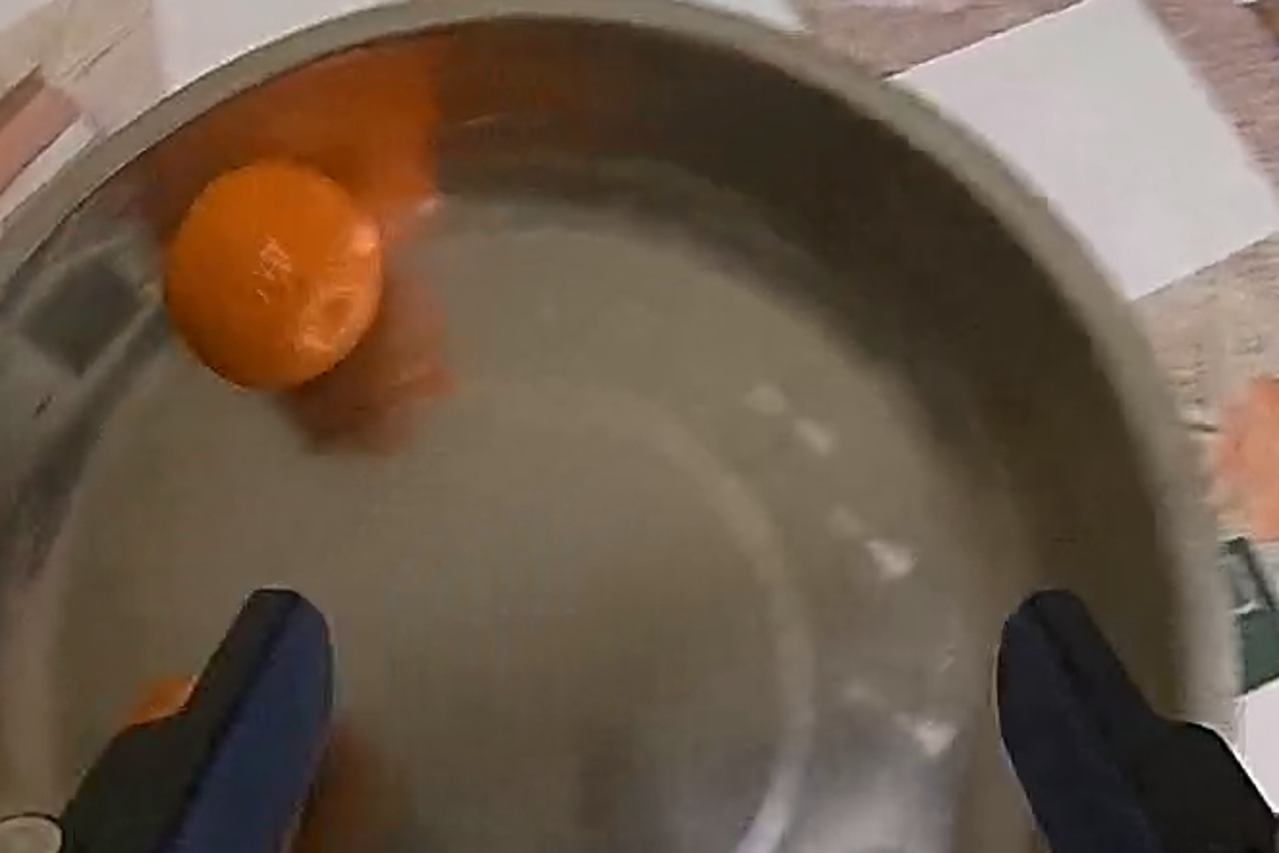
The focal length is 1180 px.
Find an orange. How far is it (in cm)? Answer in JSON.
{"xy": [271, 253], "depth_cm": 19.4}
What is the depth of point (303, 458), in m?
0.213
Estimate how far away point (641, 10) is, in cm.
20.4
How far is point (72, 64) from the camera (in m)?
0.268
